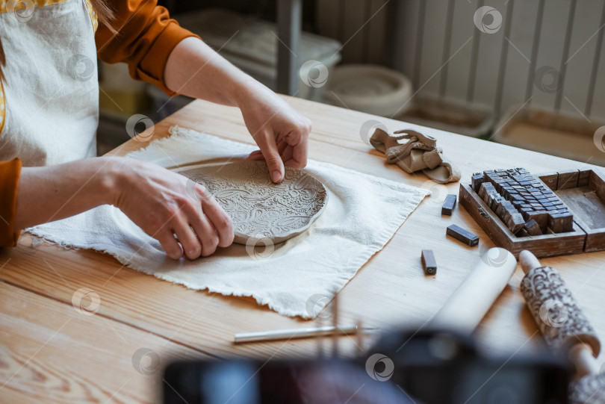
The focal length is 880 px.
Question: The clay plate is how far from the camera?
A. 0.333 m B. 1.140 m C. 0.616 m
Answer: B

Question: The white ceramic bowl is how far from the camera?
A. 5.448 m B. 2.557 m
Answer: B

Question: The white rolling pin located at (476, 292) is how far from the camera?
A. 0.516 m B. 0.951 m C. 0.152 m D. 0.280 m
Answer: B

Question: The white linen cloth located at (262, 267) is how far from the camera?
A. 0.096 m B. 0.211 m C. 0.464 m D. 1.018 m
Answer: D

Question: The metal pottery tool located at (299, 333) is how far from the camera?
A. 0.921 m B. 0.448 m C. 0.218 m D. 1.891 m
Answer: A

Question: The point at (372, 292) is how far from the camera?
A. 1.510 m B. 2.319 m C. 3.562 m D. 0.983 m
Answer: D

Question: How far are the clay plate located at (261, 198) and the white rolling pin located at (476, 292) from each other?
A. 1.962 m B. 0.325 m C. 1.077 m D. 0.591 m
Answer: B

